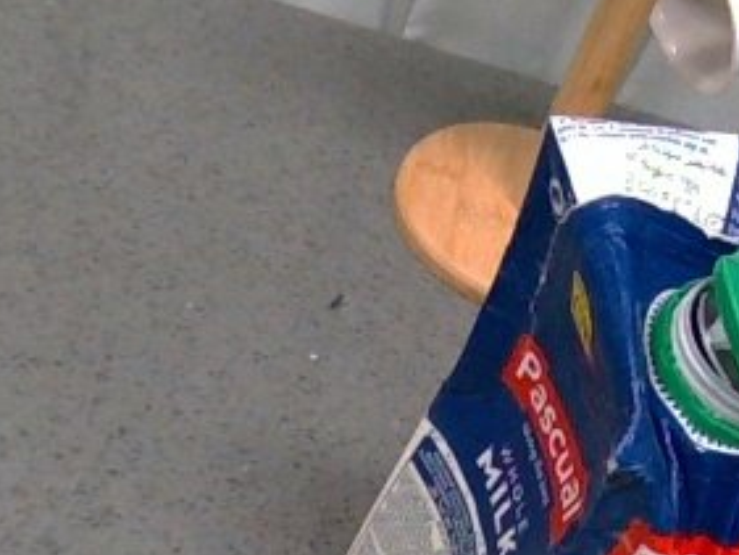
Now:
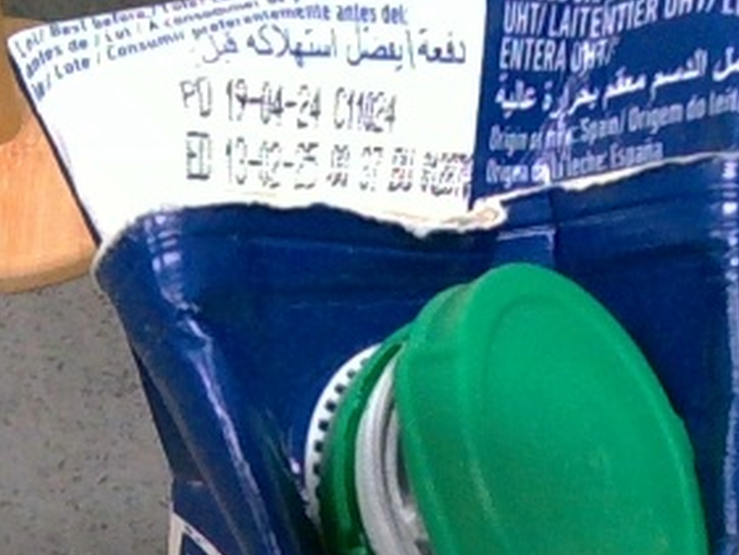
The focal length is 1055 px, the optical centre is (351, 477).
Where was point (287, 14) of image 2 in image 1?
moved
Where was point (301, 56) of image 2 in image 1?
moved
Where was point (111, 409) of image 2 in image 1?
hidden
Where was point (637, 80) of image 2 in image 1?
moved
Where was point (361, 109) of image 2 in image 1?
moved
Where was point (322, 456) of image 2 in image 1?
moved
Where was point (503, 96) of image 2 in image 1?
moved
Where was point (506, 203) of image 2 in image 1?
moved
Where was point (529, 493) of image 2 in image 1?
moved
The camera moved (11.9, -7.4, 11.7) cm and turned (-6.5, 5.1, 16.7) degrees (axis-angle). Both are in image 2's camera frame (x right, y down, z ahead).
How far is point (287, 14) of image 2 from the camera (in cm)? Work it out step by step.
In image 1: it moved, so can't triangulate
Depth ≈ 7.7 cm
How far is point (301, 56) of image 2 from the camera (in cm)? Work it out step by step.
In image 1: it moved, so can't triangulate
Depth ≈ 7.8 cm
